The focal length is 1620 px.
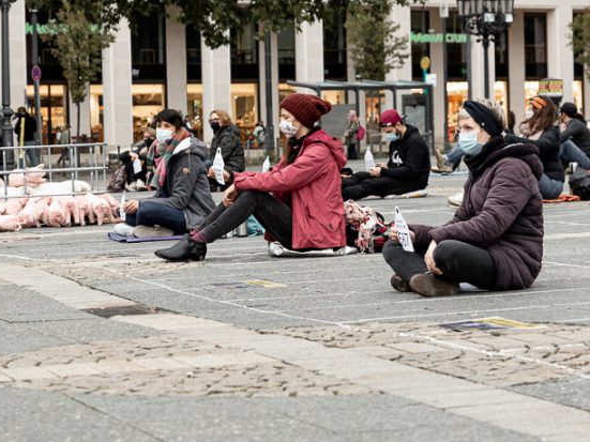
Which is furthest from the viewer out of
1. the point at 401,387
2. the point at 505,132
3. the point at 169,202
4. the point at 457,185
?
the point at 457,185

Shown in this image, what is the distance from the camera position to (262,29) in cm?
4042

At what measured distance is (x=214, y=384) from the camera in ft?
23.6

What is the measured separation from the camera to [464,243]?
10555 millimetres

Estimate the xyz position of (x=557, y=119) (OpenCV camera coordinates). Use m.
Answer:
(3.57, -1.38, 21.96)

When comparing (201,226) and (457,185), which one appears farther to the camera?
(457,185)

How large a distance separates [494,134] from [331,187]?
10.6 ft

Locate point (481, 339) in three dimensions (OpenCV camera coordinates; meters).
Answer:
(0.98, 0.62, 8.51)

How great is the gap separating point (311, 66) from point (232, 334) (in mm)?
64566

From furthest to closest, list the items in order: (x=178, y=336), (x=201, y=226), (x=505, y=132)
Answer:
1. (x=201, y=226)
2. (x=505, y=132)
3. (x=178, y=336)

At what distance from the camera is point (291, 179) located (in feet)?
44.0

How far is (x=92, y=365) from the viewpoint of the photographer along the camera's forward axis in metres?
7.91

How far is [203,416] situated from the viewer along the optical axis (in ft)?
21.0

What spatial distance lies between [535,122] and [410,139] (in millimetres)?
3112

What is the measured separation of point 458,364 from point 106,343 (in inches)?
83.7

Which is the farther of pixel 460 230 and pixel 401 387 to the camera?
pixel 460 230

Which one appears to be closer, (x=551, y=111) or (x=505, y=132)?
(x=505, y=132)

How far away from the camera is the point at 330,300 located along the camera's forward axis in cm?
1078

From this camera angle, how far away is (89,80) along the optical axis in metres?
65.6

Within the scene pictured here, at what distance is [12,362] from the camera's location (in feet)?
26.6

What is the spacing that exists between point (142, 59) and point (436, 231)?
204 feet

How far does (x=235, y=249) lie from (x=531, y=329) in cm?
679

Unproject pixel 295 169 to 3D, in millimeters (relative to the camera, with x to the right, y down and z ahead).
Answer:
(0, -425, 13387)
